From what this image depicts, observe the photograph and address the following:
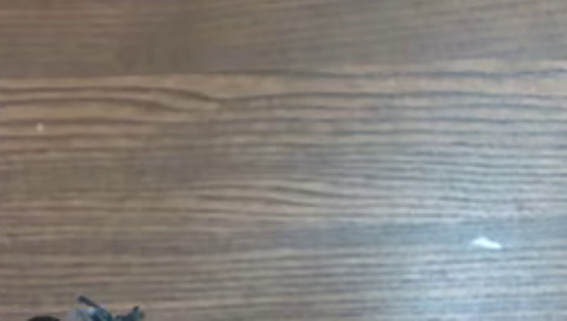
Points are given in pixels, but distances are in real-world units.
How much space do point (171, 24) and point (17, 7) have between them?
0.231ft

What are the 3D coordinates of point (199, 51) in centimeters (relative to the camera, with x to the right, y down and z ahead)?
(-3.6, -4.9, 31.7)

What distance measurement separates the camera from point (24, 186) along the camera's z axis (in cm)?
30.9

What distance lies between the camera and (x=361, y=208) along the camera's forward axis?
0.289m

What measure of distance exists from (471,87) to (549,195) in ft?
0.193

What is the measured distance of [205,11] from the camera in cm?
32.3

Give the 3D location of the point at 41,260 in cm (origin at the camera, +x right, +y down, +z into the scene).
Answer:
(-9.4, 3.9, 29.9)

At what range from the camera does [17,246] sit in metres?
0.302

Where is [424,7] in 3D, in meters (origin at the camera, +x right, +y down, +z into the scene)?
(0.066, -0.071, 0.311)

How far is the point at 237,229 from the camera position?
0.960 ft

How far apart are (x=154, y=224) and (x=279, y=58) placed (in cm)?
8.9

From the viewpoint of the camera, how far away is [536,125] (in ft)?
0.948

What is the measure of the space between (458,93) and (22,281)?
0.638 ft

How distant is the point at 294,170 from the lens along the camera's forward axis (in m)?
0.297

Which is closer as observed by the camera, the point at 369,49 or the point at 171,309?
the point at 171,309

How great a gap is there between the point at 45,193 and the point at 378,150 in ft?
0.455

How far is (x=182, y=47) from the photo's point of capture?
1.045 ft

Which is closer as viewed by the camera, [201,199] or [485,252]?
[485,252]

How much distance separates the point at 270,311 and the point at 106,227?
76 mm

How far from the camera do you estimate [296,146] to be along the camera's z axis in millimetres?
299
